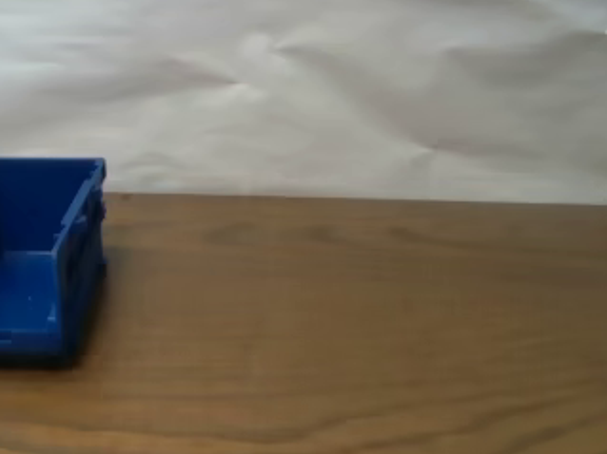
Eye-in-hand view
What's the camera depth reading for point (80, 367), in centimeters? 36.8 centimeters
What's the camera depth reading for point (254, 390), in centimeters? 36.5 centimeters
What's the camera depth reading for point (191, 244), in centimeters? 52.6 centimeters
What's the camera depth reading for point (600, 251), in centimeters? 57.3 centimeters
